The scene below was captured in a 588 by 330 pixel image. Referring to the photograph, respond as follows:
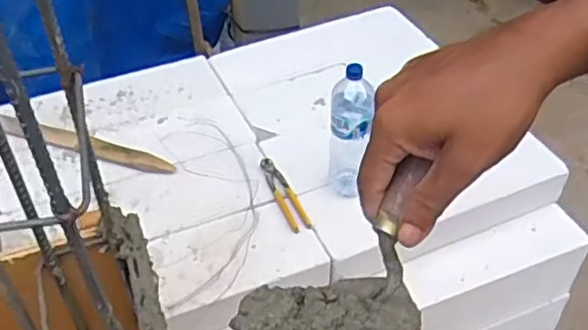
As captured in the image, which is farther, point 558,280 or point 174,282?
point 558,280

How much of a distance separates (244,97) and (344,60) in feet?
0.94

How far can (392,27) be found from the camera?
5.689ft

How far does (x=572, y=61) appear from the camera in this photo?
0.38 meters

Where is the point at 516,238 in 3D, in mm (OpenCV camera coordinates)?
(487, 161, 1394)

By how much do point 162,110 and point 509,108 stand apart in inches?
50.52

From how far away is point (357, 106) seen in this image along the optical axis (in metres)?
1.24

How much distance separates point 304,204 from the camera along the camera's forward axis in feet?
4.41

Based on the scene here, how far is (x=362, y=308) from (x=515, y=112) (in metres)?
0.16

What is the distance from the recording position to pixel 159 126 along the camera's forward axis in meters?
1.54

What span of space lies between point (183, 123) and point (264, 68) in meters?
0.29

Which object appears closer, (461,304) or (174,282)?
(174,282)

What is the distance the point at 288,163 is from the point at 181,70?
451 millimetres

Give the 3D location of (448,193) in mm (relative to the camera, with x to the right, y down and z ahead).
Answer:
(96, 18, 397)

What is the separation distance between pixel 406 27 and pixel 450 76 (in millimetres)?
1400

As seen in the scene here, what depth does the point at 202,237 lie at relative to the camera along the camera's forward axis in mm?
1301

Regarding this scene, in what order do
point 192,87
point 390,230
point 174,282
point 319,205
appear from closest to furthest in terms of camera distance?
point 390,230 → point 174,282 → point 319,205 → point 192,87

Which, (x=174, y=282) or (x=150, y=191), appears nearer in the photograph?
(x=174, y=282)

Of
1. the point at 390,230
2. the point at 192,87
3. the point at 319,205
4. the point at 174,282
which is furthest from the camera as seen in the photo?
the point at 192,87

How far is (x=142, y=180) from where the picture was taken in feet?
4.58

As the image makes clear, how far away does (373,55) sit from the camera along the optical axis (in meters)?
1.70

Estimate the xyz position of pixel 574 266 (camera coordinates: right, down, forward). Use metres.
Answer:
(0.627, 0.228, 1.419)

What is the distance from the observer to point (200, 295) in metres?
1.18
